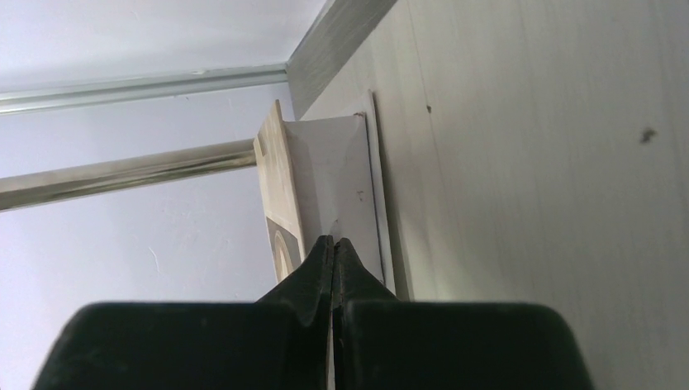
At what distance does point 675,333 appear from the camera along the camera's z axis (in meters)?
0.06

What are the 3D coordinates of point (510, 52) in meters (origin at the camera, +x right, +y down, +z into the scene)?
(0.038, -0.033, 0.082)

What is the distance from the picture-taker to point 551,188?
7.9 centimetres

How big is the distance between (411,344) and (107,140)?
0.72 m

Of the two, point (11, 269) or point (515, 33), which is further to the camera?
point (11, 269)

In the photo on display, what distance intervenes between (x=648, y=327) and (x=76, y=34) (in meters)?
0.51

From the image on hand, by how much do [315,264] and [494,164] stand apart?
57 mm

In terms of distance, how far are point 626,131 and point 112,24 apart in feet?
1.50

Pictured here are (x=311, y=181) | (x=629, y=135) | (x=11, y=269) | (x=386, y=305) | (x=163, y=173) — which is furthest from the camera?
(x=11, y=269)

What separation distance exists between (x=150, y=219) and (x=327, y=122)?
59.9 cm

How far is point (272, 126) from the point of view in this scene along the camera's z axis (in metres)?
0.17

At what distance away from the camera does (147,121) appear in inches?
24.74

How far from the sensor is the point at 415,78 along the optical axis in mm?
123

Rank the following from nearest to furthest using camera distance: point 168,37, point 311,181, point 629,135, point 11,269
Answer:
1. point 629,135
2. point 311,181
3. point 168,37
4. point 11,269

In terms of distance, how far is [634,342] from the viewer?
0.07 meters

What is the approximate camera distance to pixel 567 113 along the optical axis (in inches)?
2.84

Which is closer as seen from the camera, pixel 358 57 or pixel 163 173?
pixel 358 57

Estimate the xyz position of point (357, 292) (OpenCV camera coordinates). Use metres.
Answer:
(0.003, 0.023, 0.085)

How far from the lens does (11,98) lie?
1.787 feet

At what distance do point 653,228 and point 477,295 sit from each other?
0.06 m

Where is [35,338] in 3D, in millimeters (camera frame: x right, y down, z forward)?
(-534, 248, 602)

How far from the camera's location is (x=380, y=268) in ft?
0.56

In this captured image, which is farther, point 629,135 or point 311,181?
point 311,181
